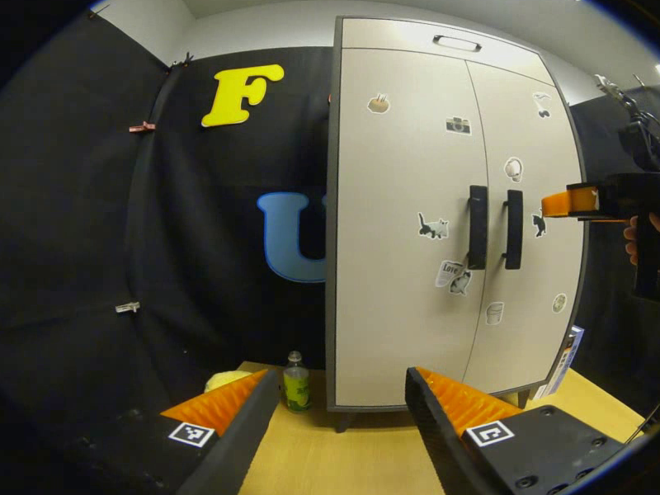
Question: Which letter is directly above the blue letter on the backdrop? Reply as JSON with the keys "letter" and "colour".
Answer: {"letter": "F", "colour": "yellow"}

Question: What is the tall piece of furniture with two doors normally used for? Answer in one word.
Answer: Storage

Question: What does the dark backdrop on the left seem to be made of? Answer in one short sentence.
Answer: It seems to be made of black fabric.

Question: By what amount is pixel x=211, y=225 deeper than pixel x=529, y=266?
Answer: About 41.9 cm.

